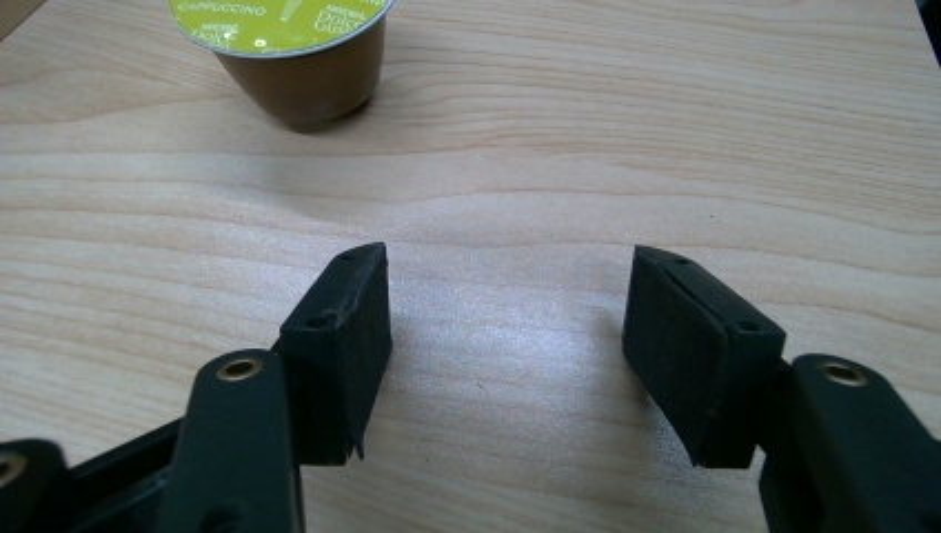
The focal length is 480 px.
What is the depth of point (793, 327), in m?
0.110
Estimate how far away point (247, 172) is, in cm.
13.2
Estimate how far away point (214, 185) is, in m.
0.129
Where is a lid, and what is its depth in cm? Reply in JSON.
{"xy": [249, 27], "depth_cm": 10.5}
